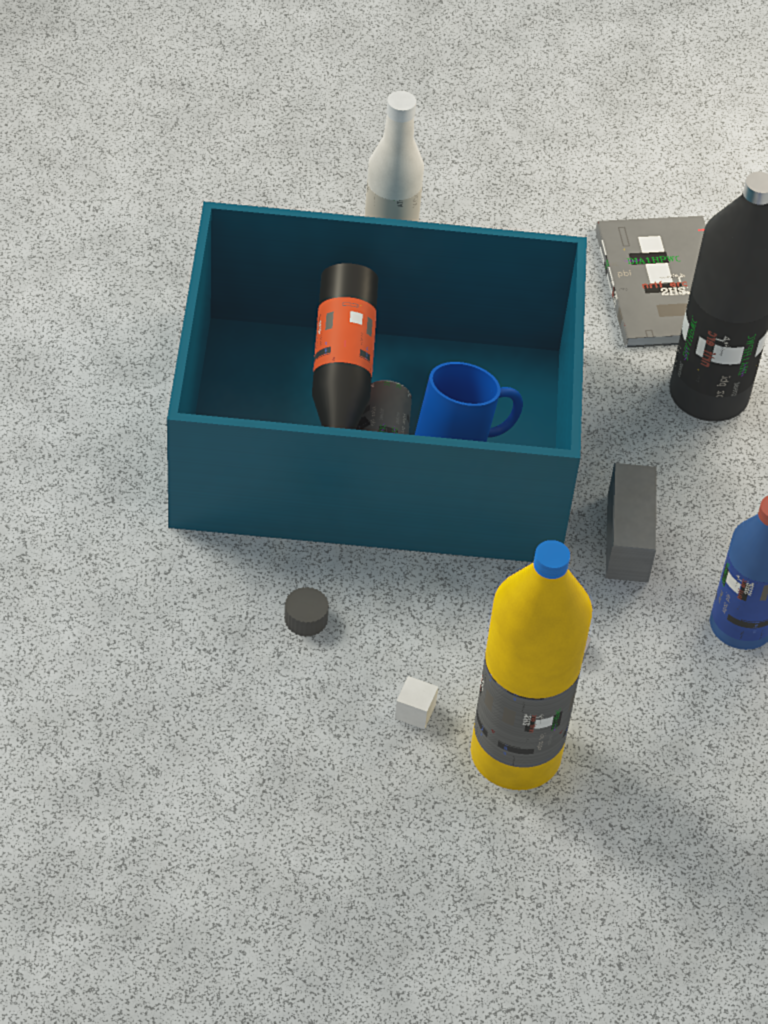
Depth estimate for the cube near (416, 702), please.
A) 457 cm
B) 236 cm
B) 236 cm
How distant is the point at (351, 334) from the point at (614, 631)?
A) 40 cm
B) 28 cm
A) 40 cm
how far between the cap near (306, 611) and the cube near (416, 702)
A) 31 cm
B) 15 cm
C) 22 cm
B) 15 cm
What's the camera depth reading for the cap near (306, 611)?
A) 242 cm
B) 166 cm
A) 242 cm
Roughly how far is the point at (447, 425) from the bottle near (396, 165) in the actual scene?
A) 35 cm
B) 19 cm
A) 35 cm
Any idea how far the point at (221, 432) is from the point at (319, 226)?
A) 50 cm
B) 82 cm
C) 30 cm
C) 30 cm
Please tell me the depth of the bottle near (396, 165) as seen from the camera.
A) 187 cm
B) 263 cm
B) 263 cm
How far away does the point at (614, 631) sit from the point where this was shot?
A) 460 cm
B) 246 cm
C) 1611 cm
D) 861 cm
B) 246 cm
